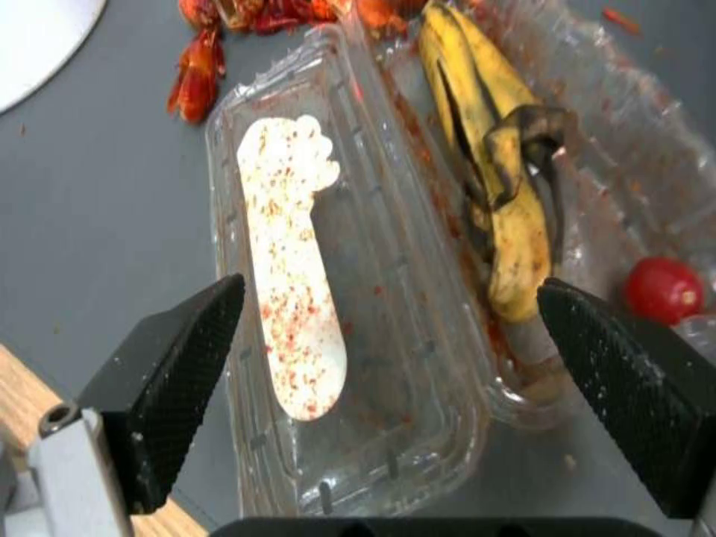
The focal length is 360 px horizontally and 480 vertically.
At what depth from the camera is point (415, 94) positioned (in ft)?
0.71

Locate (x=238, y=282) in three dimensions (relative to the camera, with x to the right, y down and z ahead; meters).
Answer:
(-0.041, 0.004, 0.122)

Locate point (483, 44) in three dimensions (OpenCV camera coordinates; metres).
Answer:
(0.066, -0.090, 0.191)

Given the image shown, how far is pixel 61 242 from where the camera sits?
0.24 metres

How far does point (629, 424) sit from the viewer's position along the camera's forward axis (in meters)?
0.08

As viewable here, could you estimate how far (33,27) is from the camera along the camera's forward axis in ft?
0.95

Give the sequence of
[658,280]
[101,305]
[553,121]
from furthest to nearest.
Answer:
[101,305]
[553,121]
[658,280]

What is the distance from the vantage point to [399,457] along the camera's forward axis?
5.93 inches

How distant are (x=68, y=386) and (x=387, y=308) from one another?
0.18m

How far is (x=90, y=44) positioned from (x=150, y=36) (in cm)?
6.7

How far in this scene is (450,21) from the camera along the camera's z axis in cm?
19.7

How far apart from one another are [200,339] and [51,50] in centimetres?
34.2

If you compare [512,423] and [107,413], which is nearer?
[107,413]

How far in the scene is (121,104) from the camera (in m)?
0.28

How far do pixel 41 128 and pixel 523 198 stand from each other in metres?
0.36

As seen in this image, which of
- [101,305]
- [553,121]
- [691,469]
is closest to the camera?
[691,469]

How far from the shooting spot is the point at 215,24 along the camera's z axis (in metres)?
0.27

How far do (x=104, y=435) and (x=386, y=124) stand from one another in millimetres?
157

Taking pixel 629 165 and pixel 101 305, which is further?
pixel 101 305

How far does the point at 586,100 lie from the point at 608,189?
33 mm

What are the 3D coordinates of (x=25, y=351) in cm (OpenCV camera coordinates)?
(-20.1, 3.8, 21.5)

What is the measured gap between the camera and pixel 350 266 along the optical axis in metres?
0.18

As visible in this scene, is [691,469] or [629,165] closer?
[691,469]
